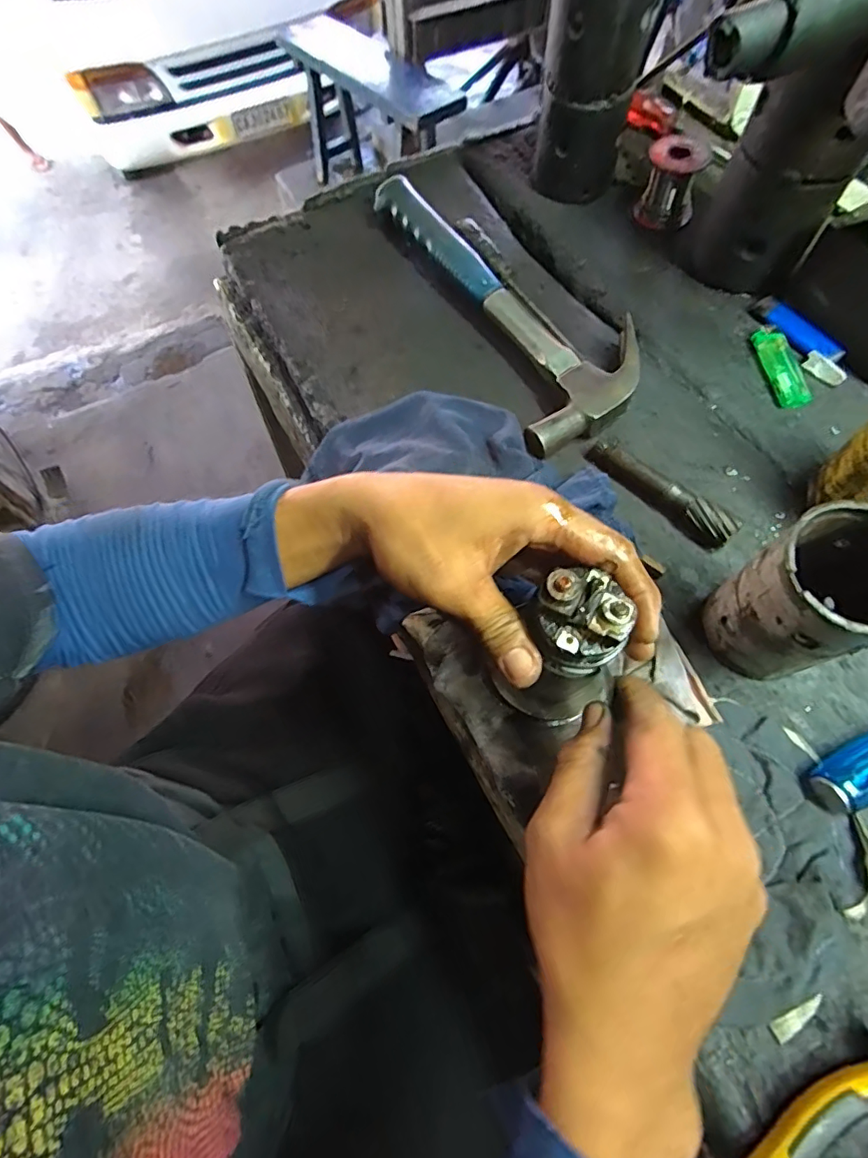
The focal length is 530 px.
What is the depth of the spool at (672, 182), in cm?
49.2
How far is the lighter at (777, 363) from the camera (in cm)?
42.3
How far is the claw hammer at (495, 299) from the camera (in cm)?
46.9
